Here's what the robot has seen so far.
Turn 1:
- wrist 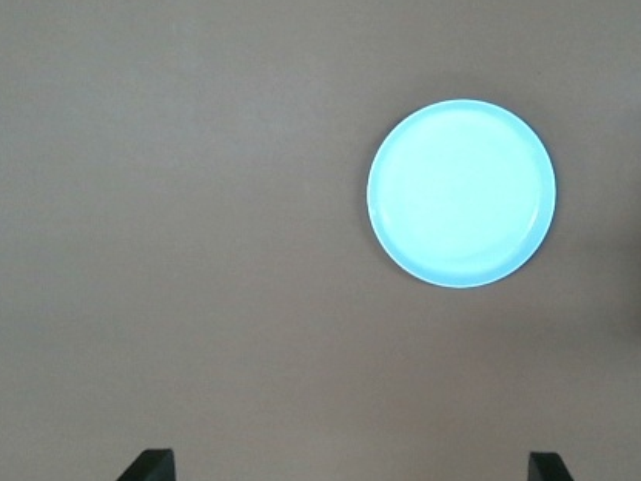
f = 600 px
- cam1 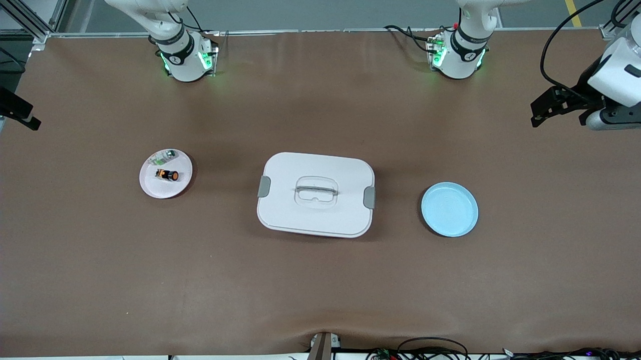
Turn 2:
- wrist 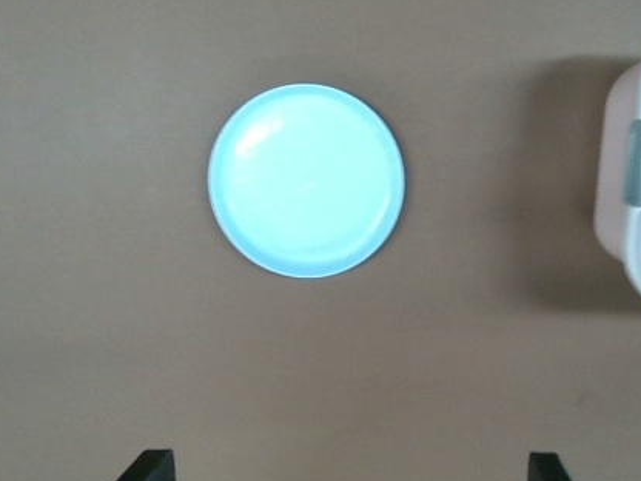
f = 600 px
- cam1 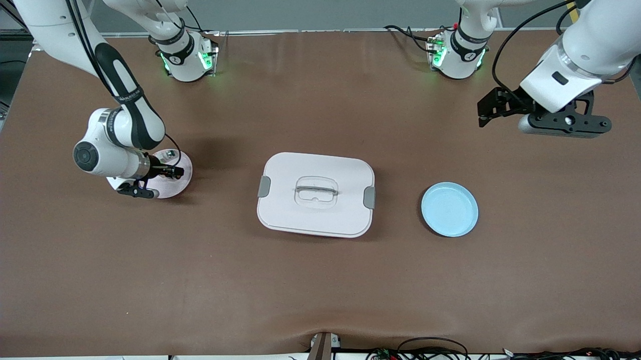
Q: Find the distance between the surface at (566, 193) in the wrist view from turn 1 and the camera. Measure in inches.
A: 22.9 inches
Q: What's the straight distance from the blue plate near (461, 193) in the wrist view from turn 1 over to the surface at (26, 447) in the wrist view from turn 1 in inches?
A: 22.5 inches
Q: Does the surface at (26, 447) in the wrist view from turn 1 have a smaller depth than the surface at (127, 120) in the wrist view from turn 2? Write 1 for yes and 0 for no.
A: 0
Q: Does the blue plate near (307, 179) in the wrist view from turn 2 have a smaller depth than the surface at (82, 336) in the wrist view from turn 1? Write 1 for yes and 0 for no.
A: 1
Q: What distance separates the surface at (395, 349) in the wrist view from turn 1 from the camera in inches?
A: 24.9 inches
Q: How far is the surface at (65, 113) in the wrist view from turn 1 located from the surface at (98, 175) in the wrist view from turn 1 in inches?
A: 2.8 inches
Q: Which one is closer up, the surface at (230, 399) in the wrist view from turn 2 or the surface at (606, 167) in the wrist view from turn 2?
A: The surface at (606, 167) in the wrist view from turn 2
